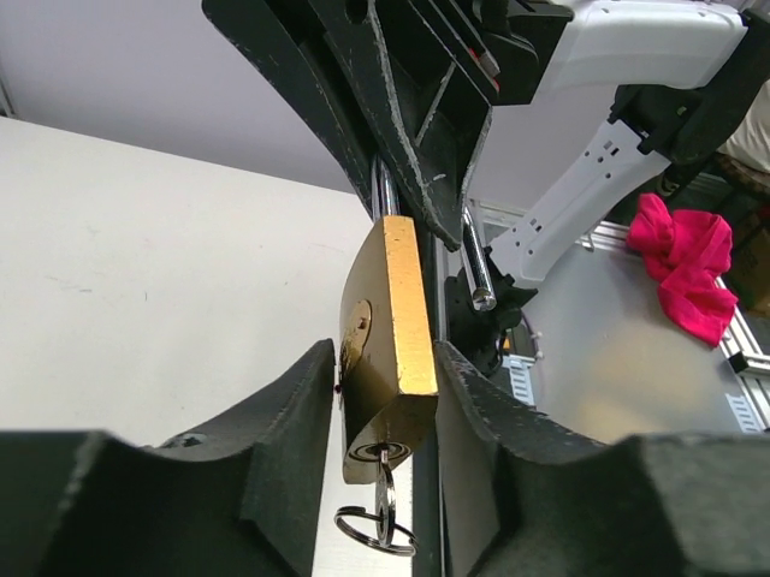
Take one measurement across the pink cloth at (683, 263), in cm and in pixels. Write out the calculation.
Physical size ≈ 20.2 cm
Opposite edges: (666, 317), (701, 211)
Apparent size = √((701 - 666)² + (317 - 211)²) = 112 px
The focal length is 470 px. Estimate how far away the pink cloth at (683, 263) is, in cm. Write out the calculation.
Distance from the camera = focal length · physical size / apparent size = 470 · 20.2 / 112 = 84.8 cm
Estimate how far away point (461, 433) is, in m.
0.09
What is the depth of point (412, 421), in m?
0.11
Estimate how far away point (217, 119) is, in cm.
76.0
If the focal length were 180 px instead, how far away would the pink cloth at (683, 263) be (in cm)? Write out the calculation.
Distance from the camera = focal length · physical size / apparent size = 180 · 20.2 / 112 = 32.5 cm
